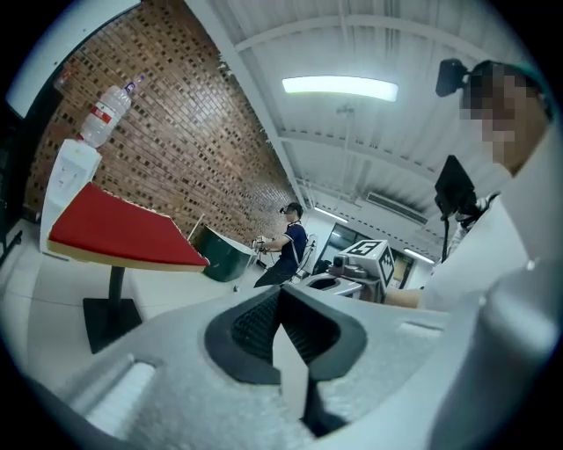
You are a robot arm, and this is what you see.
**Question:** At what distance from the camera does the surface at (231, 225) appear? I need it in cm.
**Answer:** about 237.2 centimeters

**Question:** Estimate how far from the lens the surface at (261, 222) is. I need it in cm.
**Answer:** about 318.7 centimeters

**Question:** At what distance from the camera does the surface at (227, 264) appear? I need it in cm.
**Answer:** about 174.9 centimeters

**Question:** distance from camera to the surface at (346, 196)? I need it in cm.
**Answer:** about 297.5 centimeters

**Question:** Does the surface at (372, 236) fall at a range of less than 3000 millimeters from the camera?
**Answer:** no

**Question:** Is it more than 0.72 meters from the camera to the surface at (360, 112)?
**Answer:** yes

